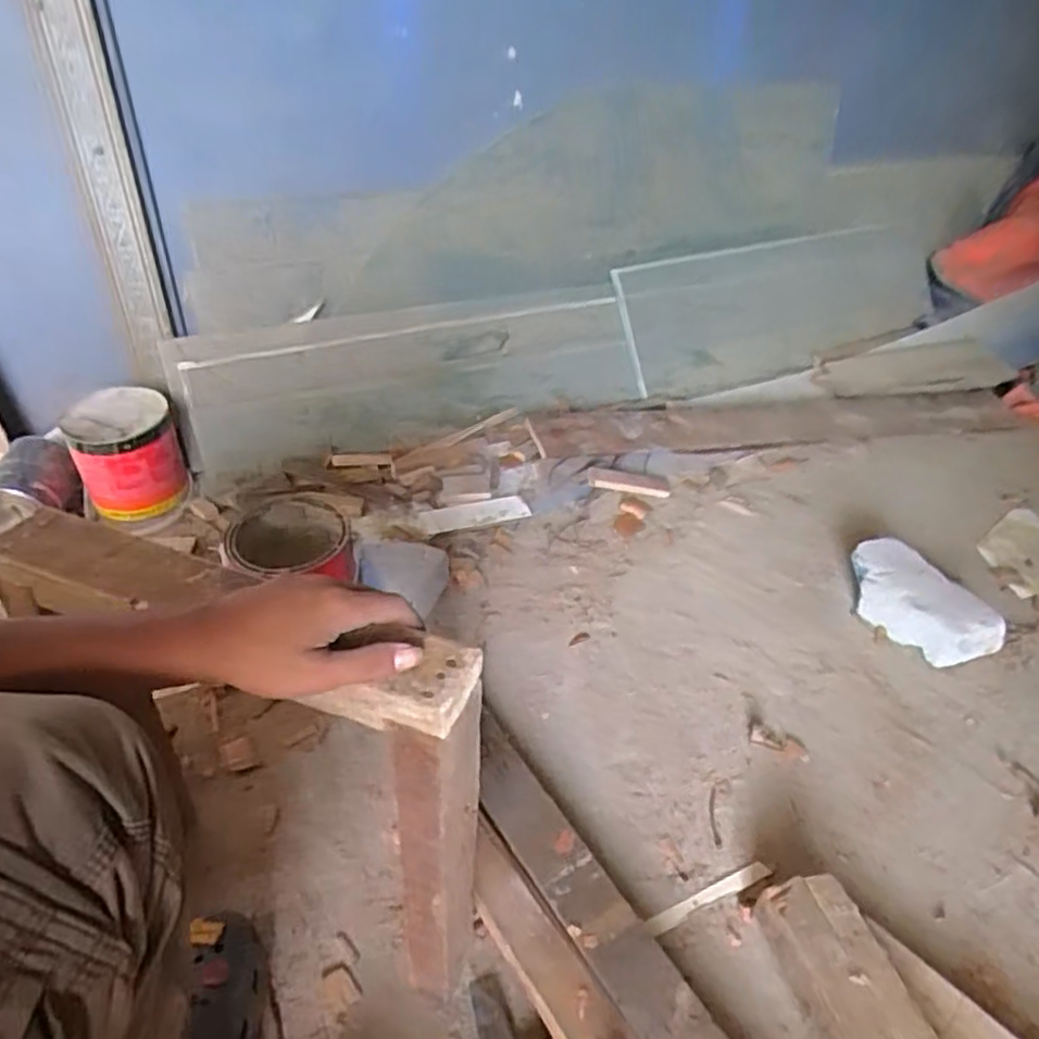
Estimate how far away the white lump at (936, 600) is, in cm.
105.1
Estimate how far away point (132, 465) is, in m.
1.08
